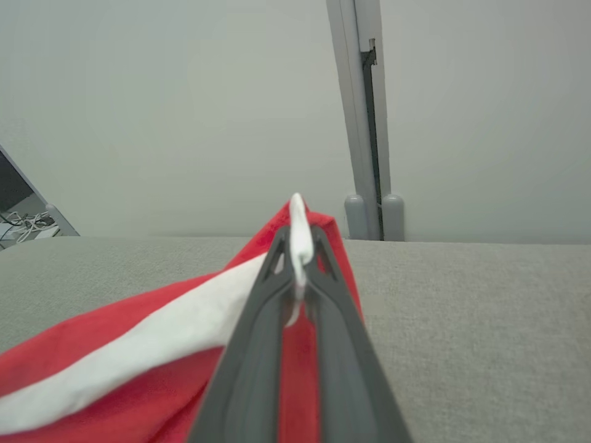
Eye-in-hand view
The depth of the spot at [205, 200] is 72.4 cm.
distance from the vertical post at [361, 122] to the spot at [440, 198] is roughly 19.4 cm
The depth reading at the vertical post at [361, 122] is 49.4 cm.
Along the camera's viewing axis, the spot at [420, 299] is 23.5 cm out.
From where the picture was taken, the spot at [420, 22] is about 37.7 cm away.
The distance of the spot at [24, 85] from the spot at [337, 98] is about 72.6 cm.
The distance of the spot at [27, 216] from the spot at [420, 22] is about 191.6 cm.
